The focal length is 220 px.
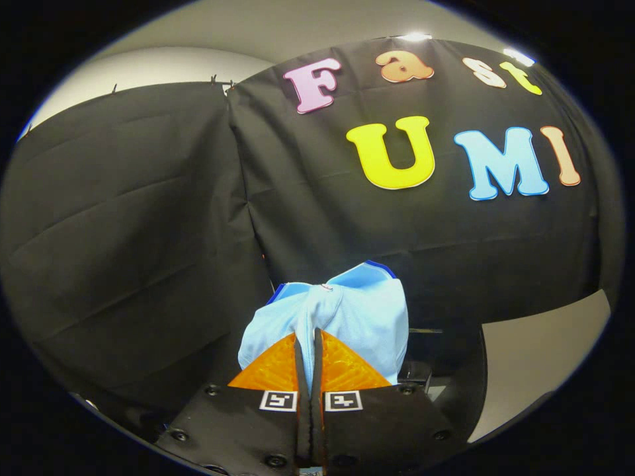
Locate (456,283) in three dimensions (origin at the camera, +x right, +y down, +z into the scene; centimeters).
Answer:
(55.5, 19.9, 71.7)

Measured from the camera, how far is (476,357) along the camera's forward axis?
2.229 ft

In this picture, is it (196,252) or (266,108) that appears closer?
(196,252)

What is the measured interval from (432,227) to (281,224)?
0.591 metres

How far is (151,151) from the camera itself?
56.9cm

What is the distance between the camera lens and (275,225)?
2.843 feet

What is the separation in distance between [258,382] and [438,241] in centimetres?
82.0

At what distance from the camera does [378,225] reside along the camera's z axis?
2.646 ft

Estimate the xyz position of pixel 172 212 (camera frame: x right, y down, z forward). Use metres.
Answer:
(-0.509, -0.110, 0.641)

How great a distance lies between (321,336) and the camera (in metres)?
0.122

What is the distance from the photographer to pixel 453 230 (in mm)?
703

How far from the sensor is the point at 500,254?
62.1 centimetres

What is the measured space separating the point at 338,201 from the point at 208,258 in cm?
55.5

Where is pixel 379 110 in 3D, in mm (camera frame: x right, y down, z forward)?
(243, -577, 684)

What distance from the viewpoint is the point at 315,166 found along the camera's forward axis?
816 millimetres

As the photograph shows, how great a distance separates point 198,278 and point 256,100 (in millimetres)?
937

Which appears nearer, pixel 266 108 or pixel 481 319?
pixel 481 319

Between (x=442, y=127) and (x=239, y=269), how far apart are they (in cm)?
101.2

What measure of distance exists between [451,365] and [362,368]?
1152mm

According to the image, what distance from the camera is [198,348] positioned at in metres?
0.639
